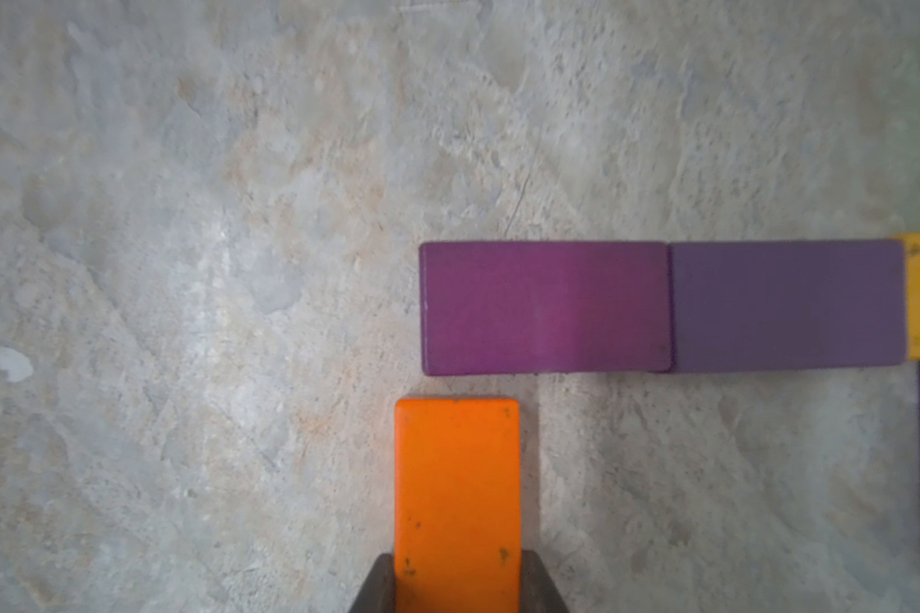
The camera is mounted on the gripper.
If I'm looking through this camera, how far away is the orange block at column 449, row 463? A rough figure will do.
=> ~0.09 m.
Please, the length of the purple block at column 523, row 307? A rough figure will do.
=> ~0.06 m.
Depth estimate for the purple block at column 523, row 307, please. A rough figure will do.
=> ~0.09 m.
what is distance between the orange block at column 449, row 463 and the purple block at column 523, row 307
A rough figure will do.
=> ~0.04 m.
